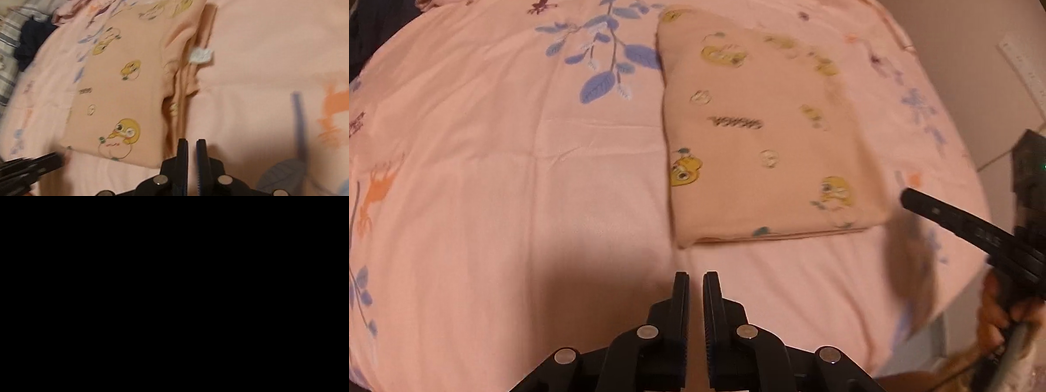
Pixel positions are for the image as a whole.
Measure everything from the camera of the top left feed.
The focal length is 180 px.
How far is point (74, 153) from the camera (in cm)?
19.1
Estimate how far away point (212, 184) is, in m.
0.075
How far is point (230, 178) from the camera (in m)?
0.076
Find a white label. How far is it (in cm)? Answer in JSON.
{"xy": [201, 55], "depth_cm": 18.4}
